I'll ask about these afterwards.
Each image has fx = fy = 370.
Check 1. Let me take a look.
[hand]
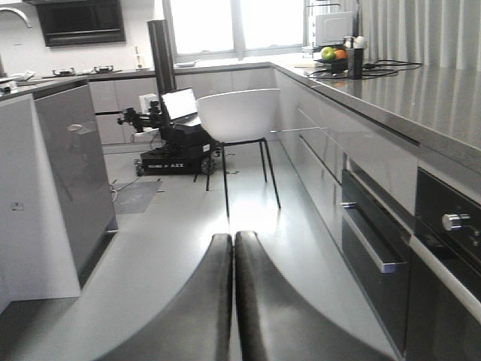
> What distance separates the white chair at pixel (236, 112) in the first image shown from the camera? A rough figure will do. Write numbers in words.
Two hundred thirty-two centimetres.
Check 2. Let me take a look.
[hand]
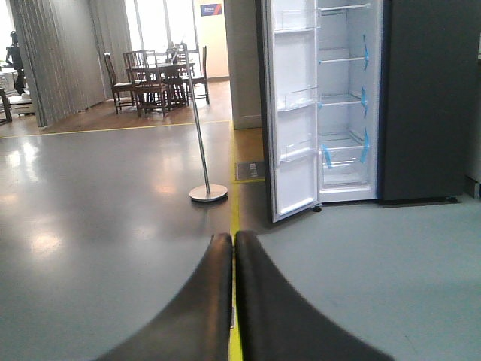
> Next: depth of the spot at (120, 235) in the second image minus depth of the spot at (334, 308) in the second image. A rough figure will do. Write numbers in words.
Seventy-six centimetres.
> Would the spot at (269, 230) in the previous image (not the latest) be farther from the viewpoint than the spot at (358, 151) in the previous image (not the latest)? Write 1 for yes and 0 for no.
1
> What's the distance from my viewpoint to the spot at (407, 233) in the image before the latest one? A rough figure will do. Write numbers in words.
Ninety-eight centimetres.
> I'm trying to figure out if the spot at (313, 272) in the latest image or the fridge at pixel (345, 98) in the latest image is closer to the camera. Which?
The spot at (313, 272) in the latest image.
